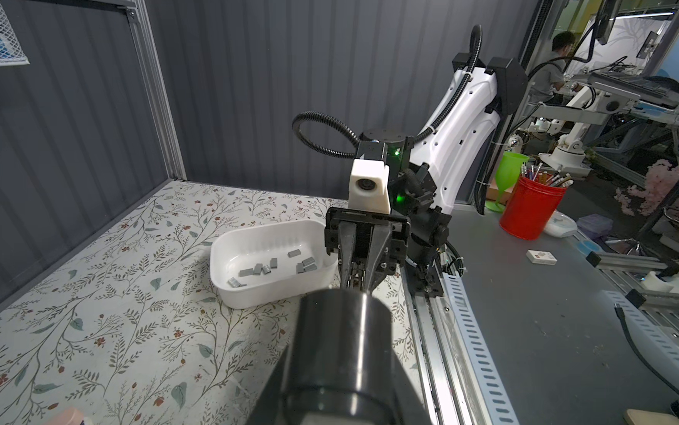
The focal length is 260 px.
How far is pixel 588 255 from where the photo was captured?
69.2cm

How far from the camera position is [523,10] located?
61.7cm

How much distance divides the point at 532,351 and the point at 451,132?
0.386m

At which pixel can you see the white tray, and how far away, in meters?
[268, 235], 0.589 meters

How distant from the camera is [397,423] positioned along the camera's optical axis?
66mm

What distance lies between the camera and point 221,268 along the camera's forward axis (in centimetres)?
52.6

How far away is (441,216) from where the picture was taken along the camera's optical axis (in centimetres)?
51.4

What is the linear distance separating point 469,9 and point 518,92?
307 millimetres

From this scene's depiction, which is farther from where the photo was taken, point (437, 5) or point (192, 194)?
point (192, 194)

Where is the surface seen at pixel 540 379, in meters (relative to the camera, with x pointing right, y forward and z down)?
(0.326, 0.428, 0.252)

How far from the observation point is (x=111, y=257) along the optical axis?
0.546m

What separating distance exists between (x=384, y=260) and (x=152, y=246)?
0.558m

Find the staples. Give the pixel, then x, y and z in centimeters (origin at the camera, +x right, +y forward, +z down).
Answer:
(263, 267), at (-16.4, 55.7, 11.0)

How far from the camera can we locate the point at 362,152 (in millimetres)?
260

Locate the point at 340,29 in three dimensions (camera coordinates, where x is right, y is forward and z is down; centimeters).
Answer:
(0.1, 65.7, -43.6)

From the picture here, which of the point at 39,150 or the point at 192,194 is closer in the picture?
the point at 39,150

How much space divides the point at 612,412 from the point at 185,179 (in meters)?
1.153

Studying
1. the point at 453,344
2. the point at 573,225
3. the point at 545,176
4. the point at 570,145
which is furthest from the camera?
the point at 570,145

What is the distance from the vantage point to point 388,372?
0.234ft
